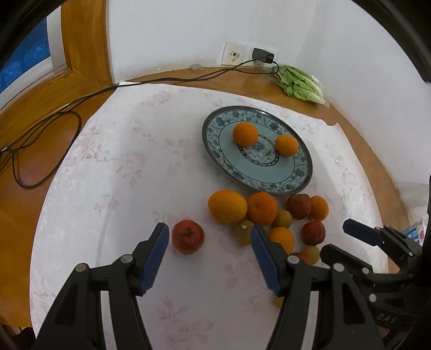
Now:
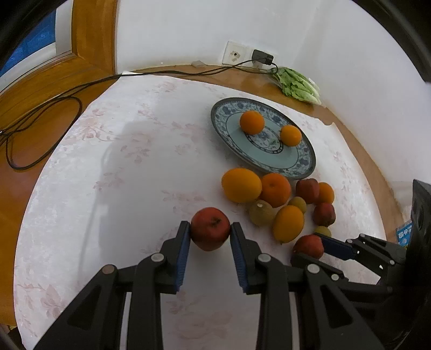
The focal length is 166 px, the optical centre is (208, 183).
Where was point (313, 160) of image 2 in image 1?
[309, 170]
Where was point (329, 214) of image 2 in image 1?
[319, 232]
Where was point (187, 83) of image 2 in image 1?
[183, 91]
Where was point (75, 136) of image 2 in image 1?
[75, 157]
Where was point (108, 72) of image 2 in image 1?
[105, 83]
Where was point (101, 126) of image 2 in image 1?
[99, 145]
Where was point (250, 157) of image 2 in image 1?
[240, 173]
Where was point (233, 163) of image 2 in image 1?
[223, 181]
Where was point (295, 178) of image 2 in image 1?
[287, 194]
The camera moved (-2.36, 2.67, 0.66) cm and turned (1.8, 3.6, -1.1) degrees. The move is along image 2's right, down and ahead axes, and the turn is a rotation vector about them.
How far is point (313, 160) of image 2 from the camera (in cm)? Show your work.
Same point in image 1: (309, 170)
Lens distortion: too large to triangulate
Depth ≈ 21.6 cm
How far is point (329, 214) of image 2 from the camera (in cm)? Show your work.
Same point in image 1: (319, 232)
Lens distortion: too large to triangulate
Depth ≈ 15.2 cm
